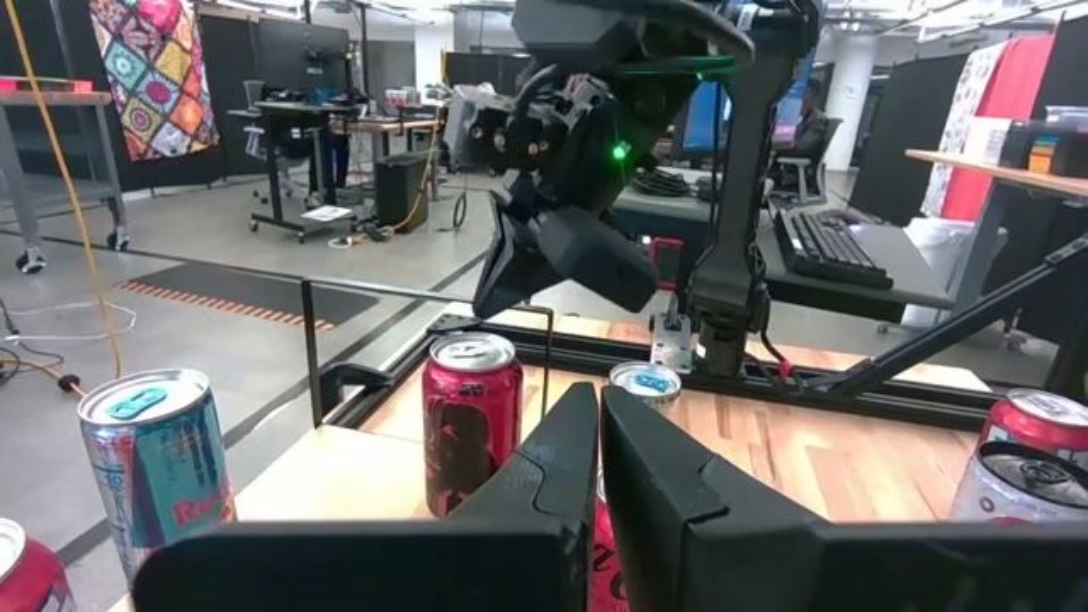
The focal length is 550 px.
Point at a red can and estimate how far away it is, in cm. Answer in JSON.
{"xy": [473, 376], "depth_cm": 33.6}
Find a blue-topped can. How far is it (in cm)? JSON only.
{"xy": [648, 379], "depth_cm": 40.9}
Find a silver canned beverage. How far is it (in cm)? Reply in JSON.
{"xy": [148, 419], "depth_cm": 24.8}
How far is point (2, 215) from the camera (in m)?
3.487
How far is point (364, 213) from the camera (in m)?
4.493
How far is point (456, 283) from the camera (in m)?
3.410
